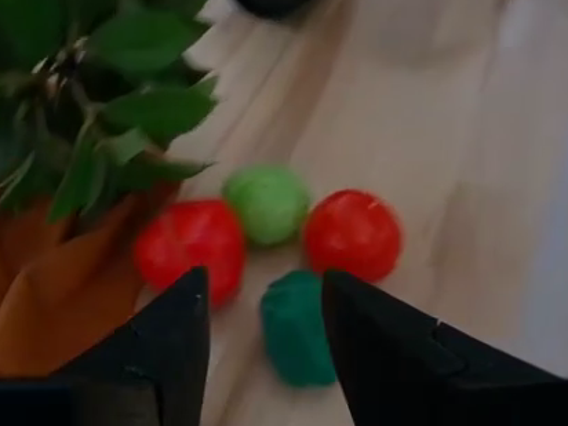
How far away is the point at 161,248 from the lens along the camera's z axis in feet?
0.74

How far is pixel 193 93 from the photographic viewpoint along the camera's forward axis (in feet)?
0.60

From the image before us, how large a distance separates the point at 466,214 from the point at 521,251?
0.125 ft

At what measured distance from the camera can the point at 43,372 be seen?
0.651 feet

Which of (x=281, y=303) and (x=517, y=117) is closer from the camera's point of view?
(x=281, y=303)

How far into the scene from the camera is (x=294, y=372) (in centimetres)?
21.5

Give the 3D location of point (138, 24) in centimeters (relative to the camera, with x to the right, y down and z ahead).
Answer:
(-5.6, -7.2, 16.5)

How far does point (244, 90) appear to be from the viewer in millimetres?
367

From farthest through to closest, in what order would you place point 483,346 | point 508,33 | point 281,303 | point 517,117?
point 508,33
point 517,117
point 281,303
point 483,346

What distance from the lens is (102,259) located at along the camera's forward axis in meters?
0.25

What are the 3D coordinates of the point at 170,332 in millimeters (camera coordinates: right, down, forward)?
(-18, 19, 70)

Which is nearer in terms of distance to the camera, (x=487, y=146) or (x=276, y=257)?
(x=276, y=257)

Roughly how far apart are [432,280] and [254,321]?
0.11m

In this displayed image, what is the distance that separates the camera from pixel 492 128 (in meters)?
0.35

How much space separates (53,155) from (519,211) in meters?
0.28

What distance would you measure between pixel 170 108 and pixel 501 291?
21.6cm

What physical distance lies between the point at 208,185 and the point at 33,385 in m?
0.28

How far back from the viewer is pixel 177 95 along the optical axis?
180 mm

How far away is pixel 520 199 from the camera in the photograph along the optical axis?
0.32 meters

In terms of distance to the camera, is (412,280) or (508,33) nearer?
(412,280)

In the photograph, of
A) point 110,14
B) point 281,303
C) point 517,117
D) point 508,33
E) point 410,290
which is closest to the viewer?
point 110,14

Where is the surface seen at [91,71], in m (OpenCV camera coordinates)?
(-0.078, -0.058, 0.174)
